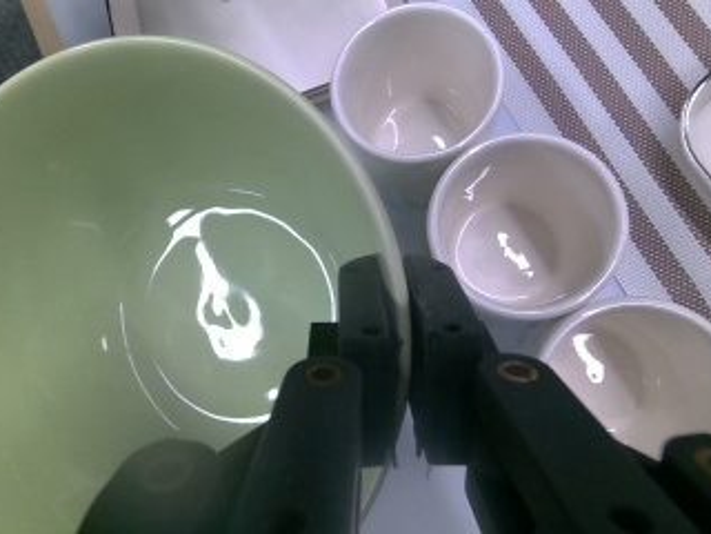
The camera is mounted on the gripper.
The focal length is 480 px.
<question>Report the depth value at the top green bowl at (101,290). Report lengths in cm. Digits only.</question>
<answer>14.6</answer>
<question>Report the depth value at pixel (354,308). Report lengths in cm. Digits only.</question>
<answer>8.5</answer>
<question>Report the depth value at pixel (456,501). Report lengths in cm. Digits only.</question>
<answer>21.5</answer>
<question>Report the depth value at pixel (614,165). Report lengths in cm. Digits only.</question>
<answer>22.1</answer>
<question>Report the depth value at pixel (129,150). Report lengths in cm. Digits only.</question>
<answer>11.8</answer>
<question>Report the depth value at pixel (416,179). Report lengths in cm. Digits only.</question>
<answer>18.9</answer>
